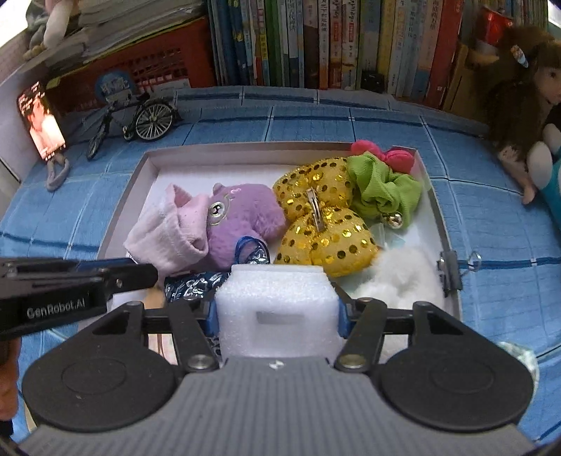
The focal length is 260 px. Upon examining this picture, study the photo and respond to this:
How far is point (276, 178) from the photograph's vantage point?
26.6 cm

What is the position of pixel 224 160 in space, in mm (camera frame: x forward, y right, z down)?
(271, -58, -69)

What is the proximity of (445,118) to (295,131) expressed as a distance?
0.244 meters

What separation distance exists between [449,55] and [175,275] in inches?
17.81

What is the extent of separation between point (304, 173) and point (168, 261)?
0.136 meters

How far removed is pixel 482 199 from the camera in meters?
0.240

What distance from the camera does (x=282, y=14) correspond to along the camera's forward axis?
27.8 centimetres

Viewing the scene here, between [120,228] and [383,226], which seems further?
[120,228]

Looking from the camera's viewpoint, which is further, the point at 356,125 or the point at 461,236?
the point at 356,125

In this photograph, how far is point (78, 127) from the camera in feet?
1.226

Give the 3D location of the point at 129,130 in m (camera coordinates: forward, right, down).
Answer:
(0.335, -0.230, -0.145)

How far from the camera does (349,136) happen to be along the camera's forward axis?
306 mm

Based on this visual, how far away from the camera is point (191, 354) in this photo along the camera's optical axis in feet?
0.194

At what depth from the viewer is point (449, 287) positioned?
16.3 centimetres

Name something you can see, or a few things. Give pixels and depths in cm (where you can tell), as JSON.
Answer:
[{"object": "foam block", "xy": [276, 301]}, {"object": "book spines", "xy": [333, 38], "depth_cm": 31.2}, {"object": "tray", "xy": [121, 210], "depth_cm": 23.1}]

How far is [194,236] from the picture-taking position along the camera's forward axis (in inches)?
7.16

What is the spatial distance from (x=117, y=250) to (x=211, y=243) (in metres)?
0.114

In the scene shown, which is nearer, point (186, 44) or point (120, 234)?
point (120, 234)
